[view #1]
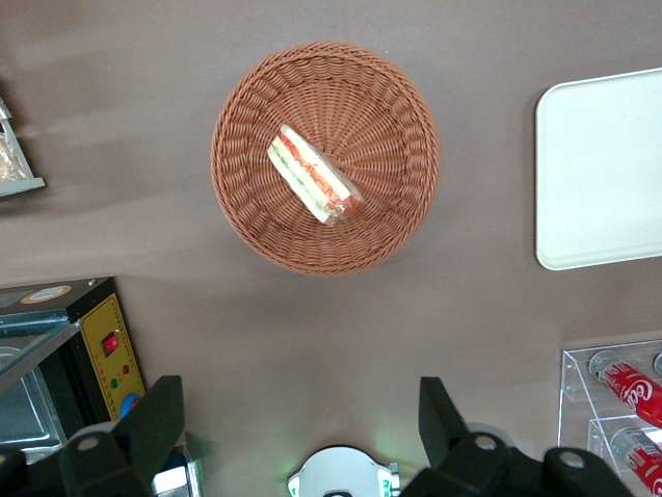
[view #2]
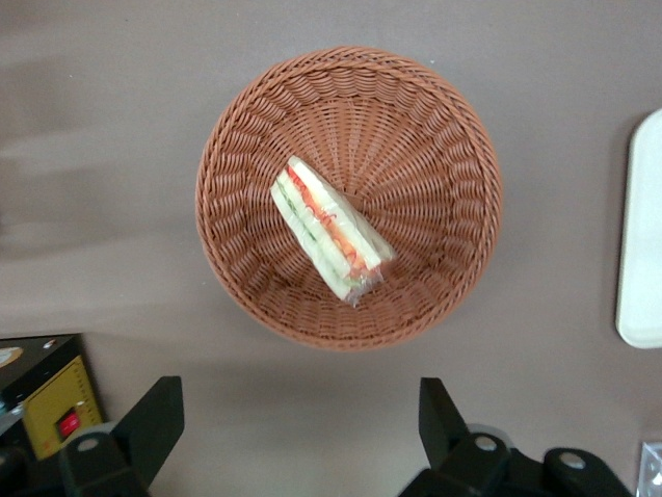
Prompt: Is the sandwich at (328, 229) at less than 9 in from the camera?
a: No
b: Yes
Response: a

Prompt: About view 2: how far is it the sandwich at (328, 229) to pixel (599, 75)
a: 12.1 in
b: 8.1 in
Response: a

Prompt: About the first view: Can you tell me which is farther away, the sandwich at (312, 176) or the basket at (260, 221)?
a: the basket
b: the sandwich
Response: a

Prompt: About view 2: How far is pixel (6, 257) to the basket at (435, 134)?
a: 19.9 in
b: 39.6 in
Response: a

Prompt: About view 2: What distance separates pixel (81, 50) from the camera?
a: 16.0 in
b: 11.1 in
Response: a

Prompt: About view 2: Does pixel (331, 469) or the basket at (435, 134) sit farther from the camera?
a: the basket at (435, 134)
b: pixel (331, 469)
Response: b

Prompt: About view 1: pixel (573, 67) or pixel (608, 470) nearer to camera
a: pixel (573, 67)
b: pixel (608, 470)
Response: b

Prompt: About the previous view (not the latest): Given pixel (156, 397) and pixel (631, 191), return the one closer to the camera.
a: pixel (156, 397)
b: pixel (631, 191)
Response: a

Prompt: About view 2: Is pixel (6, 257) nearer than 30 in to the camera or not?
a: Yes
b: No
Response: a

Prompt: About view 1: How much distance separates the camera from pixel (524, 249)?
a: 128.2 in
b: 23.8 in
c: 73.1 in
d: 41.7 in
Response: b

